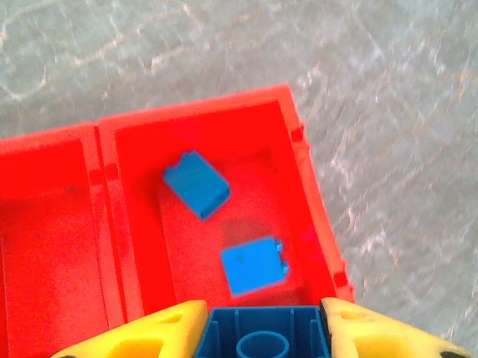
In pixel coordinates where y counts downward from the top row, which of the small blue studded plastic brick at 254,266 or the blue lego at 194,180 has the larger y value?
the small blue studded plastic brick
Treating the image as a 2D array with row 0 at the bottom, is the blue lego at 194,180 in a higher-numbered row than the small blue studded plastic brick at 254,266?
yes
